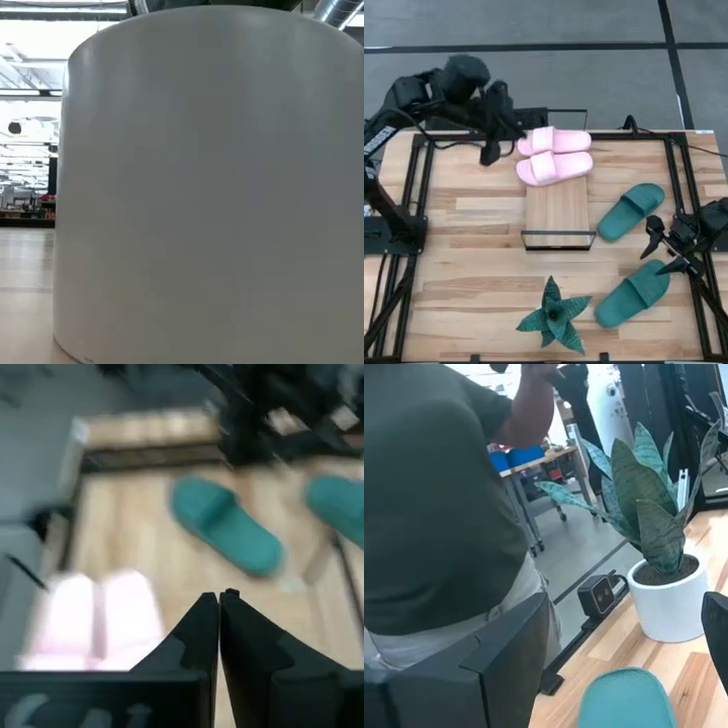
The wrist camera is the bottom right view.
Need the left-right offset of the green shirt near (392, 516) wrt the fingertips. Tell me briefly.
For the green shirt near (392, 516): 26.9 centimeters to the left.
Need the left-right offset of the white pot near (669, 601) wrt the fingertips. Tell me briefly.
For the white pot near (669, 601): 6.9 centimeters to the right.
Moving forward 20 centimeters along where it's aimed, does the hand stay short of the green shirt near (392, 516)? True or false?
True.
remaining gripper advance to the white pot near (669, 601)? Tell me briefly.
21.9 centimeters in the pointing direction.
